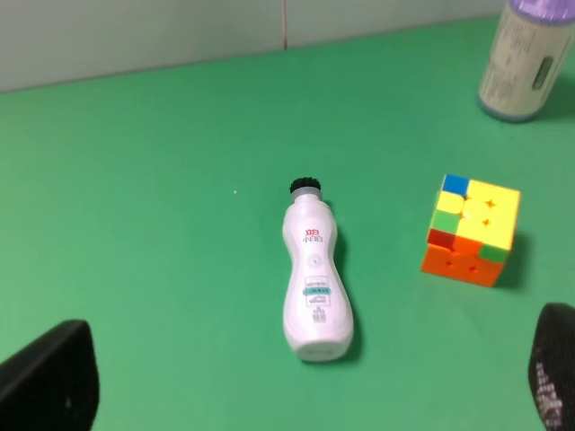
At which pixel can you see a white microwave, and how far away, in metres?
white microwave not visible
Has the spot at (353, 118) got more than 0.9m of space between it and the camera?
no
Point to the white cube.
can't see any white cube
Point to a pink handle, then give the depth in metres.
not found
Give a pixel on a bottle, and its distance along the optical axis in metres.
(314, 274), 0.330m
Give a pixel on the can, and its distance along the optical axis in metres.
(526, 58), 0.409m
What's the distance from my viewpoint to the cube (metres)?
0.314m
